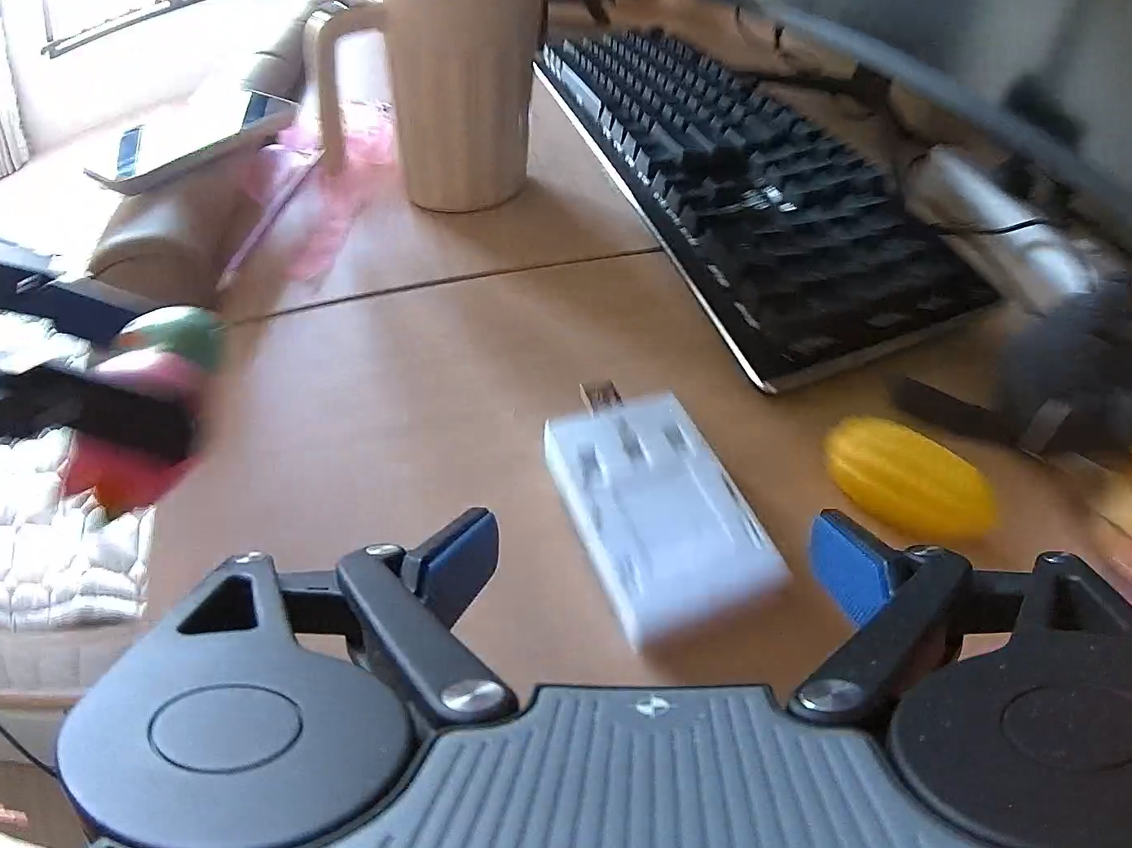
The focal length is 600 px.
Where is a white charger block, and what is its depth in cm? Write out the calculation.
Location: (663, 526)
Opposite edges: (582, 543), (728, 476)
Size in pixels = sqrt((728 - 582)^2 + (543 - 476)^2) = 161 px
Real size ≈ 5.1 cm
Distance from the camera = focal length * real size / size in pixels = 600 * 5.1 / 161 = 19.0 cm
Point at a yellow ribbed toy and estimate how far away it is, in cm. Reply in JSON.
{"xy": [908, 477], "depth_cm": 20.0}
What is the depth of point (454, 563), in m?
0.10
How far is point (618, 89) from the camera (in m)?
0.40
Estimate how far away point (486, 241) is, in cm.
31.2
